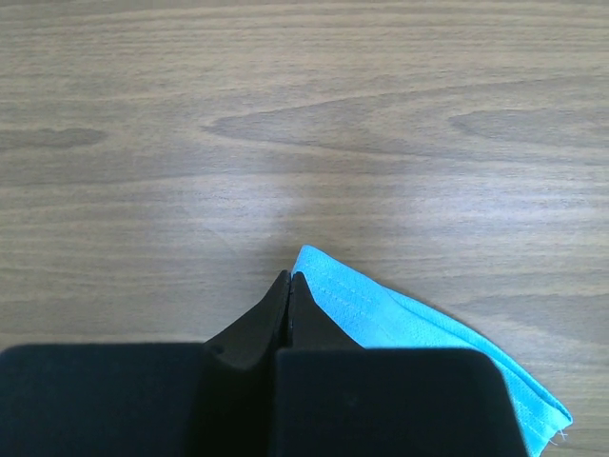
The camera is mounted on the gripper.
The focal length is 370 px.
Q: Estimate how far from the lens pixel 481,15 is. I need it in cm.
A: Estimated at 18 centimeters.
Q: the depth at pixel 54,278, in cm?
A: Around 19 centimeters.
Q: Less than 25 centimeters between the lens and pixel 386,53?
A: Yes.
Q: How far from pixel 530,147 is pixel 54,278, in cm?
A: About 25 centimeters.
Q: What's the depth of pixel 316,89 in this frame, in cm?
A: I'd say 18 centimeters.
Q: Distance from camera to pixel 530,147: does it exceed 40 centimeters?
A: No.
